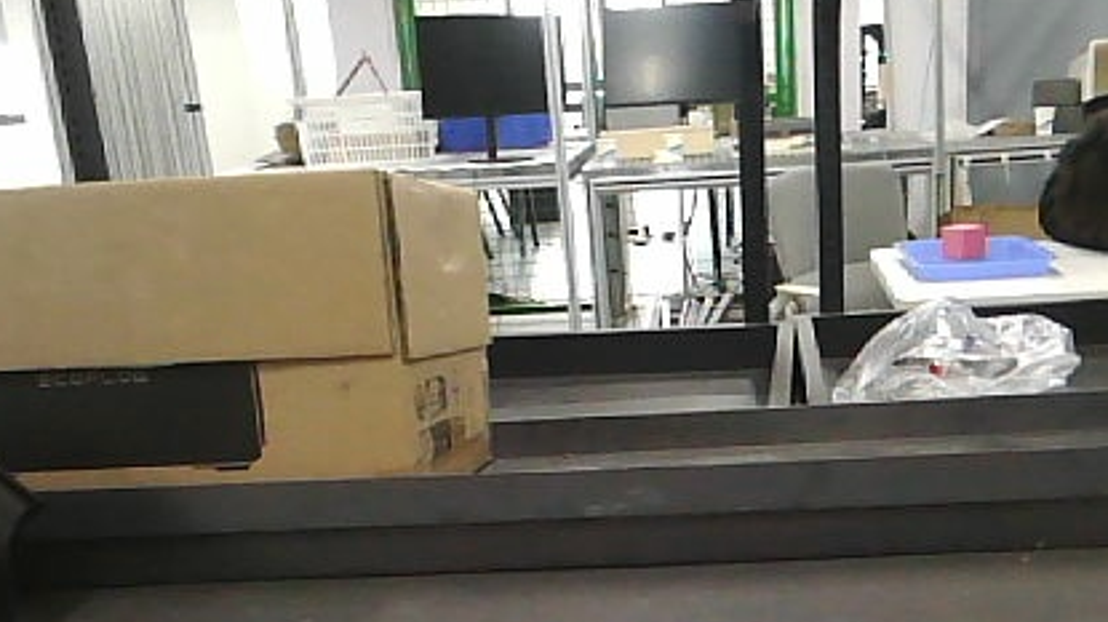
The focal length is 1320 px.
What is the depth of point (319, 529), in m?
0.945
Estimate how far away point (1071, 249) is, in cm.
222.8
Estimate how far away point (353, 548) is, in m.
0.949
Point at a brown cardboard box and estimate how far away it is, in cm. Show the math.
Position in the image: (225, 329)
Opposite edges: (156, 183), (166, 482)
Size in the image = √((166 − 156)² + (482 − 183)²) = 299 px
Real size ≈ 21.1 cm
Distance from the camera = focal length × real size / size in the image = 1320 × 21.1 / 299 = 93.2 cm
